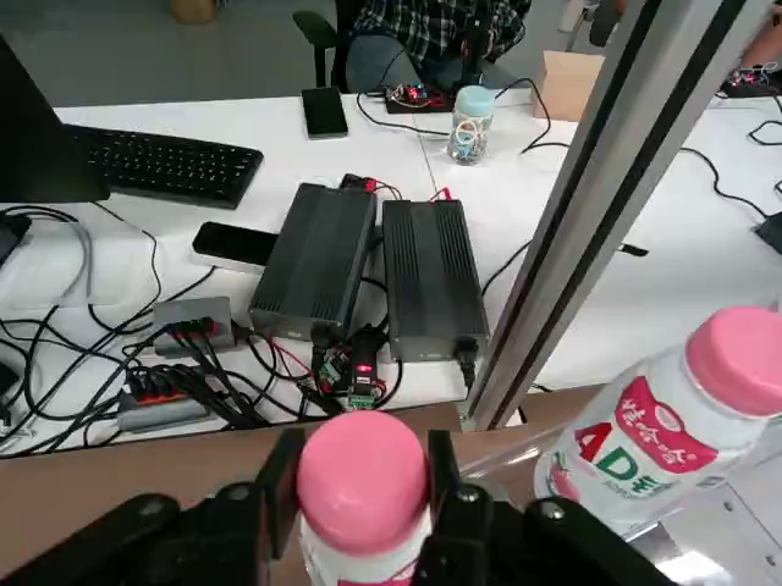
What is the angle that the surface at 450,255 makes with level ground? 1°
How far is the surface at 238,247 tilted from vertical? 88°
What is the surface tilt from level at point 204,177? 2°
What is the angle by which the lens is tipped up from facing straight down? 37°
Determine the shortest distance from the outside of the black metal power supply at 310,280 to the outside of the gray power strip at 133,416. 11.1 cm
